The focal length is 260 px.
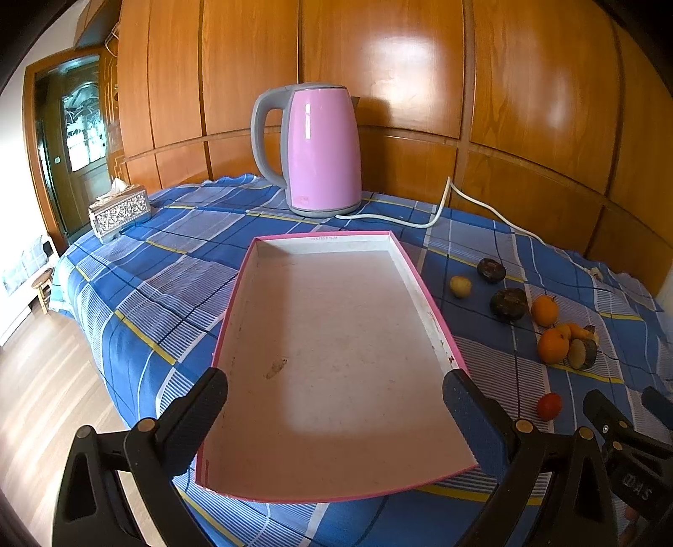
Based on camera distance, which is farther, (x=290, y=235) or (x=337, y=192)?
(x=337, y=192)

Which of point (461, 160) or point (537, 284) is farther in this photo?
point (461, 160)

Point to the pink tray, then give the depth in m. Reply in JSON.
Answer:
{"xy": [422, 292], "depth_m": 0.246}

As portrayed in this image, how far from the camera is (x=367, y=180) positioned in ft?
1.874

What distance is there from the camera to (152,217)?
1.791ft

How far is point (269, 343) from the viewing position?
0.229 meters

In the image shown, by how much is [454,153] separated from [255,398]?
563 mm

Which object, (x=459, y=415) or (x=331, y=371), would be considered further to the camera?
(x=331, y=371)

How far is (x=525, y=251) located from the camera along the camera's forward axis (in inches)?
15.05

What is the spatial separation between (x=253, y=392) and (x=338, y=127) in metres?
0.401

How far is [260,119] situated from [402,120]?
30.1 centimetres

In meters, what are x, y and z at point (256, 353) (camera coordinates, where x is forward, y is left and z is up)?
(0.220, 0.069, -0.054)

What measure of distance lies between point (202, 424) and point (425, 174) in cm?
58.7

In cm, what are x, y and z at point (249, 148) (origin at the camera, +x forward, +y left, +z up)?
(65.1, 25.2, 42.7)

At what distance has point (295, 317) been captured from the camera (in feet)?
0.836

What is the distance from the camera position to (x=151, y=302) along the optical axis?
0.275m

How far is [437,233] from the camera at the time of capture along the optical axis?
416 mm

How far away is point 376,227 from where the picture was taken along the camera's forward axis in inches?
16.38
